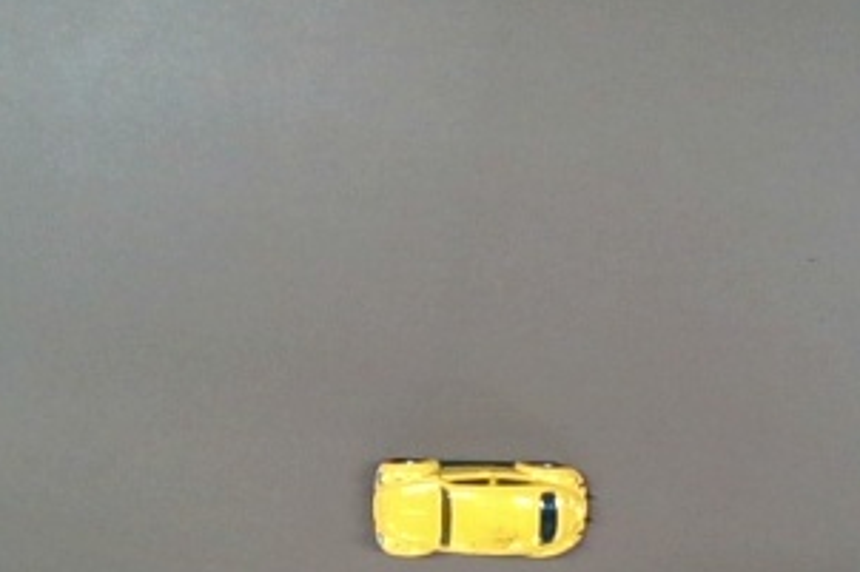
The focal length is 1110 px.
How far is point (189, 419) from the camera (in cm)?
56.3
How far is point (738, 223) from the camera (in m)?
0.54
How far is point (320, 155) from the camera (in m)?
0.54
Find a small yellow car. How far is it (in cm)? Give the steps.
Position in the image: (479, 507)
Endpoints: (371, 507), (587, 511)
Apparent size = sqrt((587 - 371)**2 + (511 - 507)**2) = 216 px
Actual size ~ 10.6 cm
Depth = focal length * actual size / apparent size = 1110 * 10.6 / 216 = 54.5 cm
